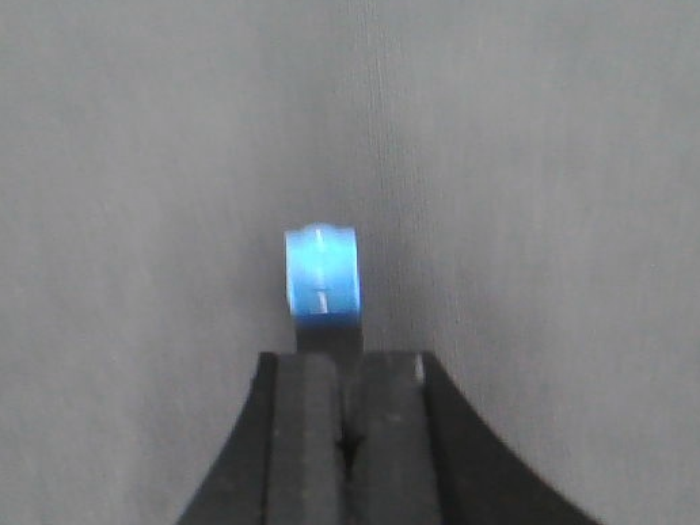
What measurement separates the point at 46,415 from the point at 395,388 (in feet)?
0.855

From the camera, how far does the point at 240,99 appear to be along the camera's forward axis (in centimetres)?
35.1

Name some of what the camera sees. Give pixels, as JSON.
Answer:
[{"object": "small blue block", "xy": [323, 277]}]

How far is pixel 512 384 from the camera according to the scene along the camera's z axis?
32.2 centimetres

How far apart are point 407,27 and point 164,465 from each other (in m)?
0.255

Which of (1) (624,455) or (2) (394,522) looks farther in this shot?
(1) (624,455)

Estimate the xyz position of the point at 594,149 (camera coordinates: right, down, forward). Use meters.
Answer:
(0.126, -0.058, 0.345)

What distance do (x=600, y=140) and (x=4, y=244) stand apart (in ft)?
0.997

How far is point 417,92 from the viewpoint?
356mm

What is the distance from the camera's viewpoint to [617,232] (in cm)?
33.7

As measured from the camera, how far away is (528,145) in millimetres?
348

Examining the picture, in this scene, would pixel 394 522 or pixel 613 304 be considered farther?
pixel 613 304

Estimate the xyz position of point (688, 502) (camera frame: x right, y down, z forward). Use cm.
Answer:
(14.9, 10.5, 30.7)

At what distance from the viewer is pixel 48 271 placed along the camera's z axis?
32.8 cm

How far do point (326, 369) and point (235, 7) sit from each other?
309 millimetres

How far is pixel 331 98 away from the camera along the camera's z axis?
0.353m

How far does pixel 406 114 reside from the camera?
1.158 ft
